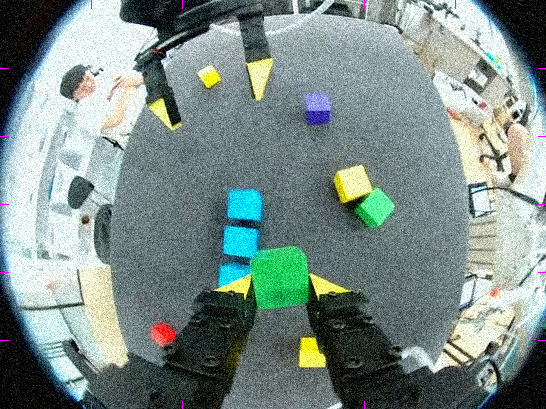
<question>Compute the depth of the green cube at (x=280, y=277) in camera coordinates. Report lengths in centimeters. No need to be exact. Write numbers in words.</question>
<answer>nine centimetres</answer>
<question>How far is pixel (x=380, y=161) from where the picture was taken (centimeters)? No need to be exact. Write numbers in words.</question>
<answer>twenty centimetres</answer>
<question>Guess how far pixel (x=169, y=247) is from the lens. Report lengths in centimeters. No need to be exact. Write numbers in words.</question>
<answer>twenty-three centimetres</answer>
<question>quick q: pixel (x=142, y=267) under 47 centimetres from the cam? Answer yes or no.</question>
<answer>yes</answer>
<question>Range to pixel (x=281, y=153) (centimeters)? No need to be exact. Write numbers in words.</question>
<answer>twenty-two centimetres</answer>
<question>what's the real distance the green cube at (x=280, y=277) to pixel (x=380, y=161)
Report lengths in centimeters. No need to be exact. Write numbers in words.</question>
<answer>twenty centimetres</answer>
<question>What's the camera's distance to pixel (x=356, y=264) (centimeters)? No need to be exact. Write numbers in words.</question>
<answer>nineteen centimetres</answer>
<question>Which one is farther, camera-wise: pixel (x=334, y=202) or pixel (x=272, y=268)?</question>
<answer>pixel (x=334, y=202)</answer>
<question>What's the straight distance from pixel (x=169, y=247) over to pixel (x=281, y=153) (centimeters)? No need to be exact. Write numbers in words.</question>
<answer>twenty-one centimetres</answer>
